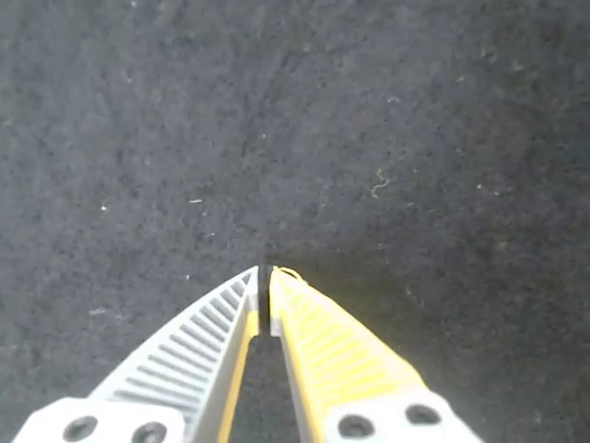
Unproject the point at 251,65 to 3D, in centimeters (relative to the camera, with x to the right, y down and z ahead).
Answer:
(-0.9, -4.0, 11.1)

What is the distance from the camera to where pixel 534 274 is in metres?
0.126

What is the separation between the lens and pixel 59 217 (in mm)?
125

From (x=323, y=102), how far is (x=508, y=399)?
0.113 meters

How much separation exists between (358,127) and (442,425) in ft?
0.245

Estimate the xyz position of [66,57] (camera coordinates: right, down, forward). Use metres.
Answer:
(-0.058, -0.042, 0.112)

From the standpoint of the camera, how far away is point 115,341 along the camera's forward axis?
0.444 feet

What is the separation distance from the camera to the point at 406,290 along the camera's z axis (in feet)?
0.419

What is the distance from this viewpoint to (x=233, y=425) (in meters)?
0.143

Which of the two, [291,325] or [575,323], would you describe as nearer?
[291,325]

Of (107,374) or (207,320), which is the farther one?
(107,374)

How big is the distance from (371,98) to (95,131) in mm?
76

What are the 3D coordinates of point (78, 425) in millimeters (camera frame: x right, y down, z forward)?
(-34, 35, 70)

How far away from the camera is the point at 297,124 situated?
4.53 inches

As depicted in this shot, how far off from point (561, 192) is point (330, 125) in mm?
68

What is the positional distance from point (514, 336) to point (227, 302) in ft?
0.299

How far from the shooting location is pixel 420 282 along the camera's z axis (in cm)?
12.7

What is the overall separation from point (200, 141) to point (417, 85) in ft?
0.198

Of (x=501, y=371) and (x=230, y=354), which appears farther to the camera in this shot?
(x=501, y=371)

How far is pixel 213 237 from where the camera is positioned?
0.125 meters

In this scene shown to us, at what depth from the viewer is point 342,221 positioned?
12.2 centimetres
